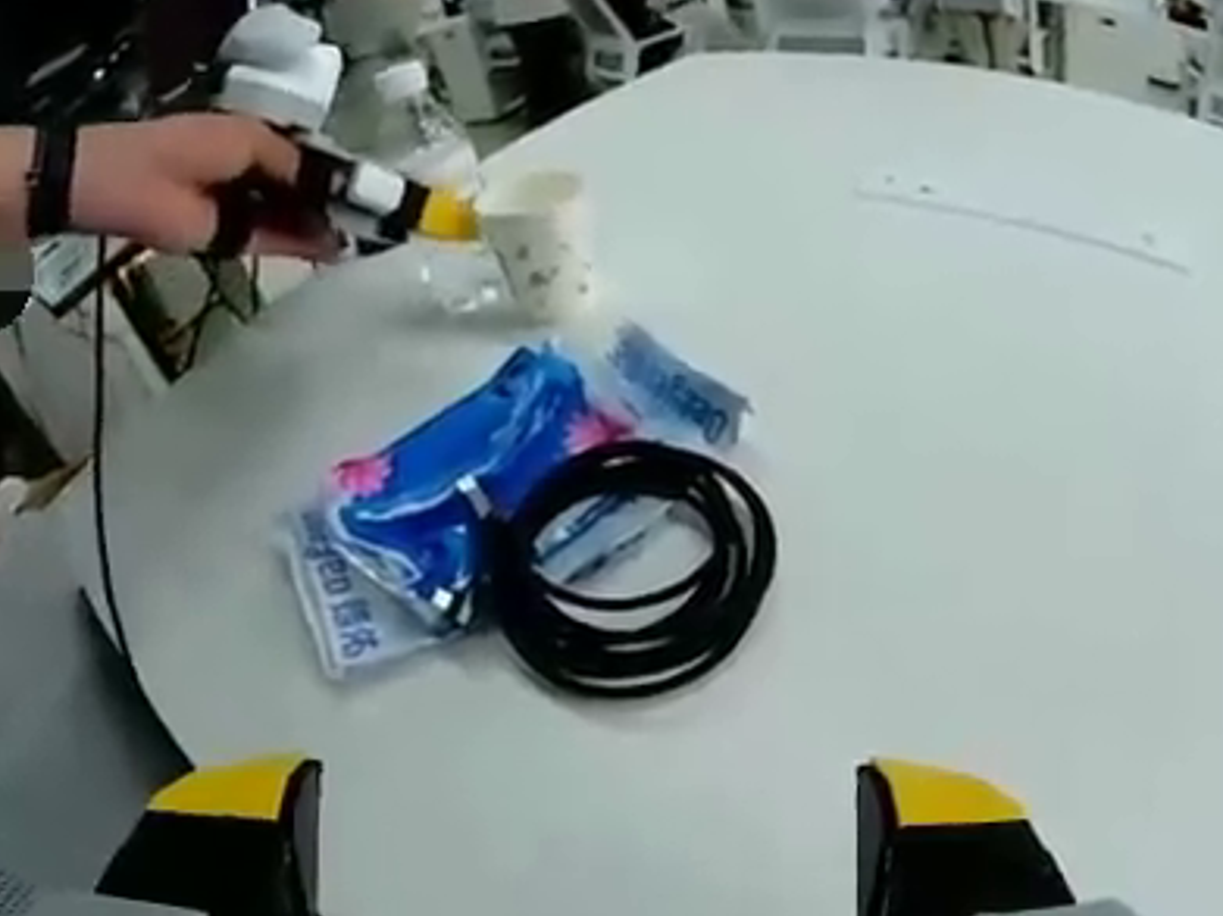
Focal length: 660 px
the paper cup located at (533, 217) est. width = 5.5 centimetres
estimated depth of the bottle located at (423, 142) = 37.5 centimetres
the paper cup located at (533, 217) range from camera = 35.3 centimetres
